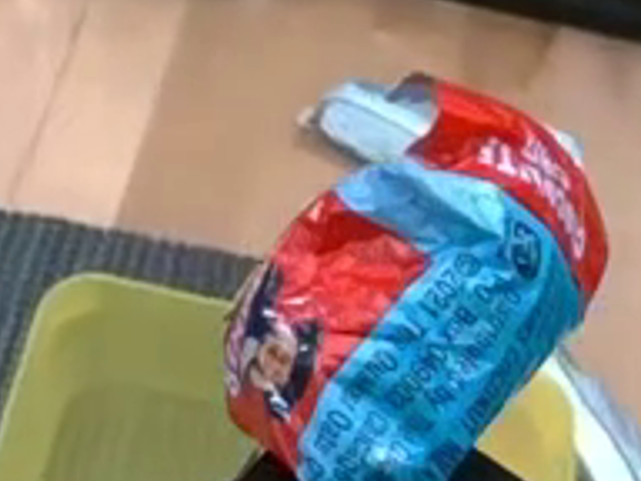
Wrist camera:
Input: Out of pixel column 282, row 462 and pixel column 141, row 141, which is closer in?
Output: Pixel column 282, row 462.
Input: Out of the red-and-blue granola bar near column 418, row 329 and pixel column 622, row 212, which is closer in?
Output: The red-and-blue granola bar near column 418, row 329.
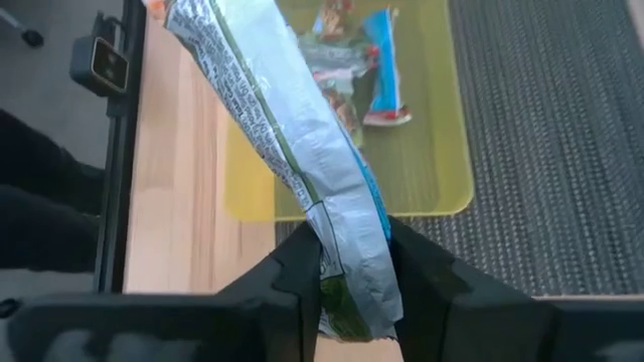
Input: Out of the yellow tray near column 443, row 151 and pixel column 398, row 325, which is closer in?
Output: Pixel column 398, row 325.
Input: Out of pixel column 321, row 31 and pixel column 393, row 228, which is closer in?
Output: Pixel column 393, row 228.
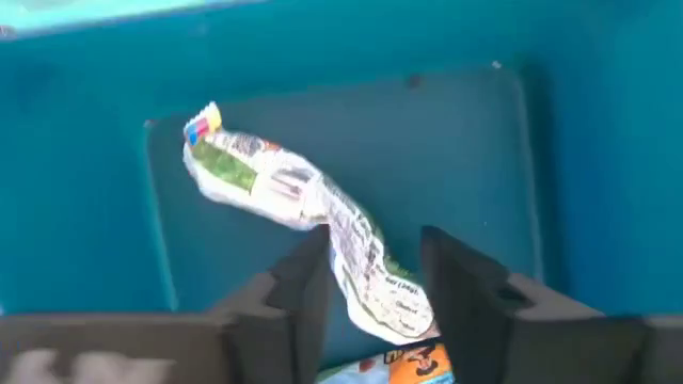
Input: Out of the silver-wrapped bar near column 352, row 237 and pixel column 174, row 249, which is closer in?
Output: The silver-wrapped bar near column 352, row 237.
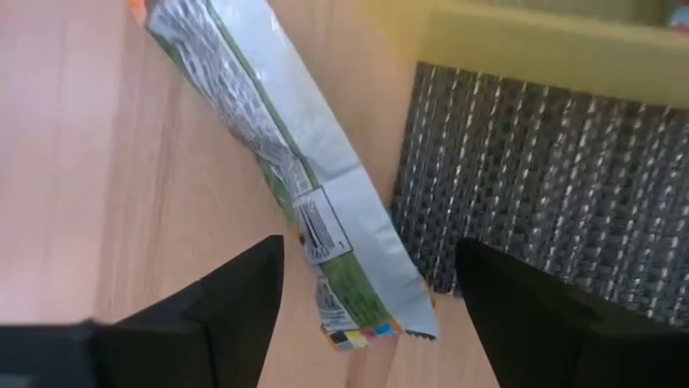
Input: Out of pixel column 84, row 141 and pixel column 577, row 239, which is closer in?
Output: Pixel column 577, row 239.
